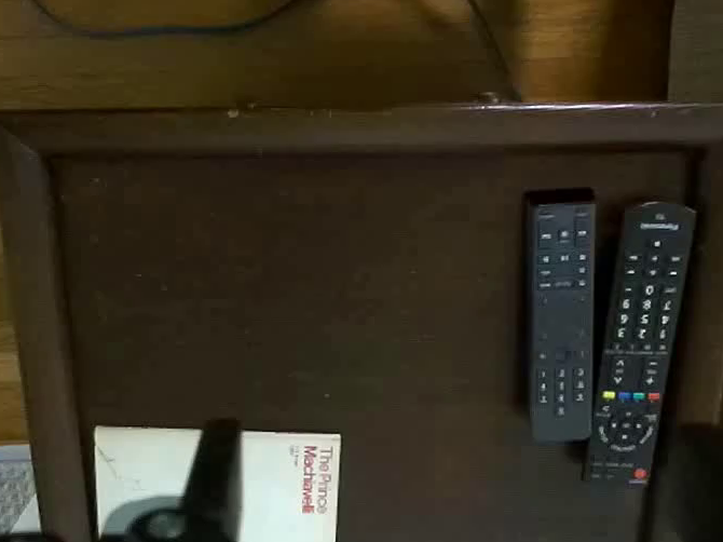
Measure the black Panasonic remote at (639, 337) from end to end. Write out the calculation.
True size ≈ 20.5 cm
Endpoints: (616, 481), (662, 202)
Size in pixels = √((662 − 616)² + (481 − 202)²) = 283 px
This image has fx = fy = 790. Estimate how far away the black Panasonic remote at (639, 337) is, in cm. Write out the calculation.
Depth = focal length × true size ÷ size in pixels = 790 × 20.5 ÷ 283 = 57.2 cm
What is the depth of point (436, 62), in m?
1.169
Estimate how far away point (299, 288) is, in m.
0.573
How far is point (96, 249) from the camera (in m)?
0.564
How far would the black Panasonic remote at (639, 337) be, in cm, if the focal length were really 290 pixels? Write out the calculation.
Depth = focal length × true size ÷ size in pixels = 290 × 20.5 ÷ 283 = 21.0 cm
